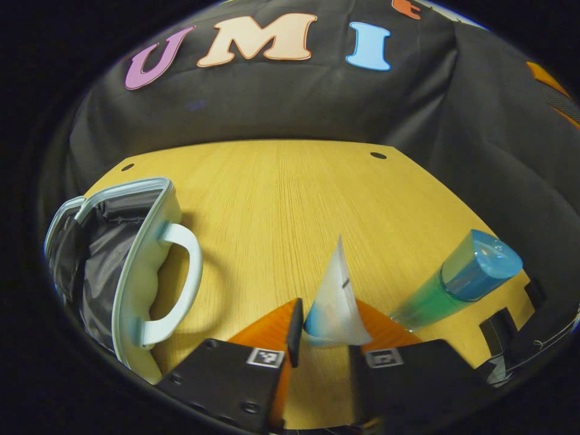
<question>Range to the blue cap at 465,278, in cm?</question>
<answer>6.1 cm</answer>
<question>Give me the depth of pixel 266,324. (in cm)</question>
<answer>9.9 cm</answer>
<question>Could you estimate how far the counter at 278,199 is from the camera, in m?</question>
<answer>0.320 m</answer>
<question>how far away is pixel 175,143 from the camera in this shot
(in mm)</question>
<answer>552 mm</answer>
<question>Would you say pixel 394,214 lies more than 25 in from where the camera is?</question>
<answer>No</answer>
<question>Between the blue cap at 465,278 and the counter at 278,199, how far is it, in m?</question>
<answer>0.287 m</answer>
